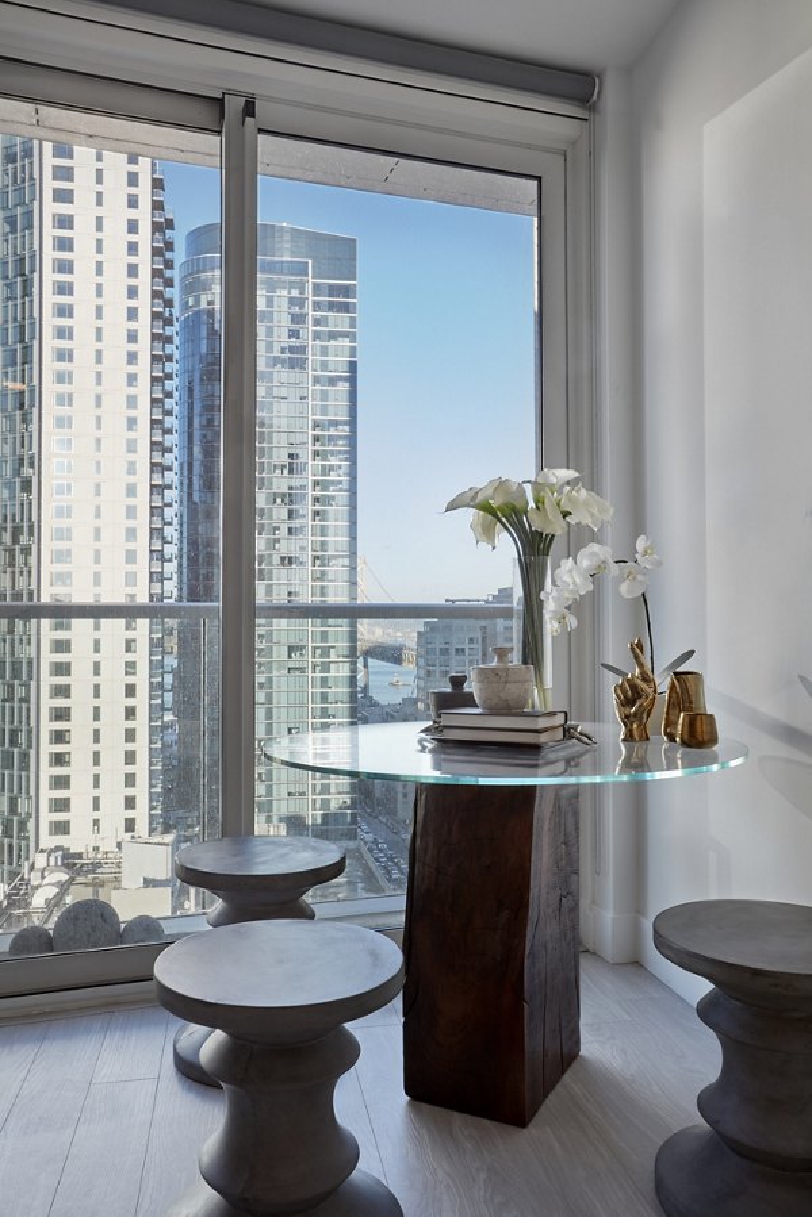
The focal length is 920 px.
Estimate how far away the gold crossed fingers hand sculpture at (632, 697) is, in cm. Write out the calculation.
Edge pixels: (632, 641), (646, 742)
Real size ≈ 21.4 cm
Apparent size = √((646 − 632)² + (742 − 641)²) = 102 px
Depth = focal length × real size / apparent size = 920 × 21.4 / 102 = 193.0 cm
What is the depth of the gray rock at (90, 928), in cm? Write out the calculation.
Edge pixels: (52, 929), (121, 928)
Real size ≈ 17.7 cm
Apparent size = √((121 − 52)² + (929 − 928)²) = 69 px
Depth = focal length × real size / apparent size = 920 × 17.7 / 69 = 236.0 cm
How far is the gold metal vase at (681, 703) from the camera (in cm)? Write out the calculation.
Edge pixels: (683, 669), (674, 743)
Real size ≈ 15.1 cm
Apparent size = √((683 − 674)² + (743 − 669)²) = 75 px
Depth = focal length × real size / apparent size = 920 × 15.1 / 75 = 185.2 cm
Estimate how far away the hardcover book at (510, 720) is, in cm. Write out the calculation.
Edge pixels: (439, 718), (566, 721)
Real size ≈ 23.7 cm
Apparent size = √((566 − 439)² + (721 − 718)²) = 127 px
Depth = focal length × real size / apparent size = 920 × 23.7 / 127 = 171.7 cm
